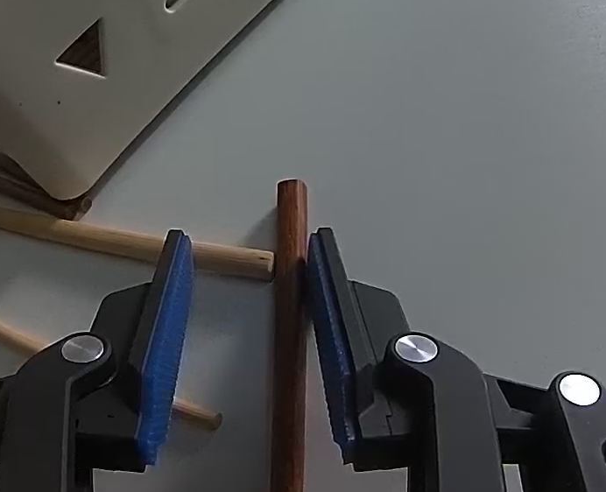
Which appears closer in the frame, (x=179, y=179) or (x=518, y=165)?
(x=518, y=165)

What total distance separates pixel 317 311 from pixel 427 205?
2.05 inches

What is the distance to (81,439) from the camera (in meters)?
0.072

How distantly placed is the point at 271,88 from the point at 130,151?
53mm

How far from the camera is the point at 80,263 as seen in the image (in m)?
0.163

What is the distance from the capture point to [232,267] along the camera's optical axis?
0.487 feet

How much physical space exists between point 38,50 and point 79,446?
10.5cm

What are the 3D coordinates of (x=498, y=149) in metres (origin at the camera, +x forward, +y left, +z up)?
(0.145, -0.056, 0.025)

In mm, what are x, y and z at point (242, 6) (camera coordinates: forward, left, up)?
(174, 21, 83)

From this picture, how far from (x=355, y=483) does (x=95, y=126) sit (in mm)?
125

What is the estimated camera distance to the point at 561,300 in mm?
124

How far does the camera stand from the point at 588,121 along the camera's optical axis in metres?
0.142

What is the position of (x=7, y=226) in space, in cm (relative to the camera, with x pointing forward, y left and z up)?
(17.5, 10.6, 0.3)

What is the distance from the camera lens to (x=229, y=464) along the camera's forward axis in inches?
5.04

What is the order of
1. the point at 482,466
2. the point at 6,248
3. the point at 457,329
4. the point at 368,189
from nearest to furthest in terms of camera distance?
the point at 482,466 < the point at 457,329 < the point at 368,189 < the point at 6,248

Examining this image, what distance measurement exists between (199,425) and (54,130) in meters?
0.093

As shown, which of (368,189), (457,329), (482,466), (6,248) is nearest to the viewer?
(482,466)

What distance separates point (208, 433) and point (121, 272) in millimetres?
57

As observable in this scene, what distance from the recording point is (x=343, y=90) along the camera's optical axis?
6.48 inches

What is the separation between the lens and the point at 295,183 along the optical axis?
0.500 feet

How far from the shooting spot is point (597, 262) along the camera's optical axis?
4.95 inches

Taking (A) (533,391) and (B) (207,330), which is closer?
(A) (533,391)

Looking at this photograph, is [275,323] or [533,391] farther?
[275,323]
